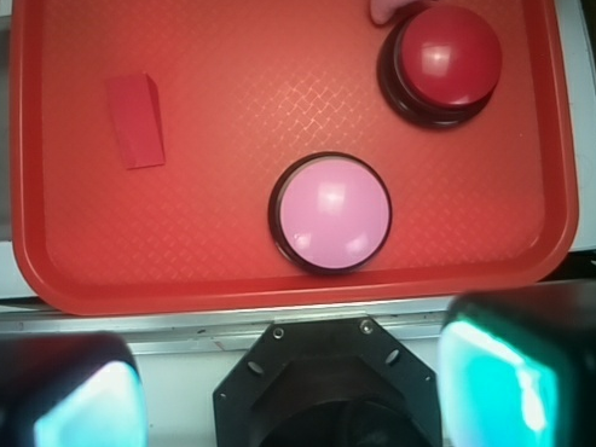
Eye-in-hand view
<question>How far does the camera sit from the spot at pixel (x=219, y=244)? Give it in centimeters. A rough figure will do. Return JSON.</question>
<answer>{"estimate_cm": 29}</answer>
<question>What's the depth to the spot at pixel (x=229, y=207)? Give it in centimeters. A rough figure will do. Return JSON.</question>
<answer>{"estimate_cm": 29}</answer>
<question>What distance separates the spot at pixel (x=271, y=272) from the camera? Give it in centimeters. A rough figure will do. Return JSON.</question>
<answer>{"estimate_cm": 29}</answer>
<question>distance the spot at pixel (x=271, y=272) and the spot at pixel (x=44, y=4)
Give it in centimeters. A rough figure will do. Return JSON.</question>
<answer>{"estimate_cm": 27}</answer>
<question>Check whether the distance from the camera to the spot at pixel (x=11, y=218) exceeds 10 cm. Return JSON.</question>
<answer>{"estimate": true}</answer>
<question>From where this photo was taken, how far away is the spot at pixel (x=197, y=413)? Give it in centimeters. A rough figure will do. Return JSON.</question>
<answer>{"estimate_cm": 29}</answer>
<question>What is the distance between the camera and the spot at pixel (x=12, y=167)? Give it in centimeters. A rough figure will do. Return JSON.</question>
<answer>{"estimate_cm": 28}</answer>
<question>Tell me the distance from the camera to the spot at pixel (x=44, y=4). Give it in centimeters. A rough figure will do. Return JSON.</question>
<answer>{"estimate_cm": 29}</answer>
